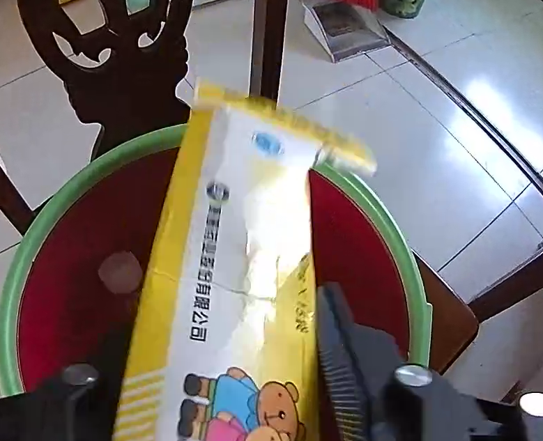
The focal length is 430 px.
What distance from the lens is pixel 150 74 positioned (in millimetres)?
402

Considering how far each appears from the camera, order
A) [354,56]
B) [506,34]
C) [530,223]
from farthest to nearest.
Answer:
[506,34] → [354,56] → [530,223]

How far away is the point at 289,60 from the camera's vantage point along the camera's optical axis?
129.9 cm

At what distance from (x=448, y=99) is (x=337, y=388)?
1421mm

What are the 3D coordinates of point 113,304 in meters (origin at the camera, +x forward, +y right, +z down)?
(0.304, -0.117, 0.065)

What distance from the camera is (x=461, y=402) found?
0.234 ft

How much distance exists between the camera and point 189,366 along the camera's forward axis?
3.35 inches

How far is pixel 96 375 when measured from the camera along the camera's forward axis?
0.077 metres

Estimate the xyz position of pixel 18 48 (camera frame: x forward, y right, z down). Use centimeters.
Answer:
(122.3, -88.2, -59.3)

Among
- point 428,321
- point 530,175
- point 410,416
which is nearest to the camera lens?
point 410,416

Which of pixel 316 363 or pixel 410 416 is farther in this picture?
pixel 316 363

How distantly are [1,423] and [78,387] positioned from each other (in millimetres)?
19

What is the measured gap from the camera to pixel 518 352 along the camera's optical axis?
910mm

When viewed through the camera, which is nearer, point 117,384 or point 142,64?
point 117,384

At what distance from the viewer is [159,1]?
0.350m

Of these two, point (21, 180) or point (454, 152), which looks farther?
point (454, 152)

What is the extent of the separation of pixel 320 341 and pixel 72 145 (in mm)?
1128

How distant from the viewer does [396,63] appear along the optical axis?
1.363 metres

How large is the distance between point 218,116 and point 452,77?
1.478 metres

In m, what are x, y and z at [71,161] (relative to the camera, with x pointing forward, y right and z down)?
(1.038, -0.526, -0.149)

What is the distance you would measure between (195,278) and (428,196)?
111.0 cm

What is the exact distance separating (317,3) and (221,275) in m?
1.449

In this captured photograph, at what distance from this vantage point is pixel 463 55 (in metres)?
1.453
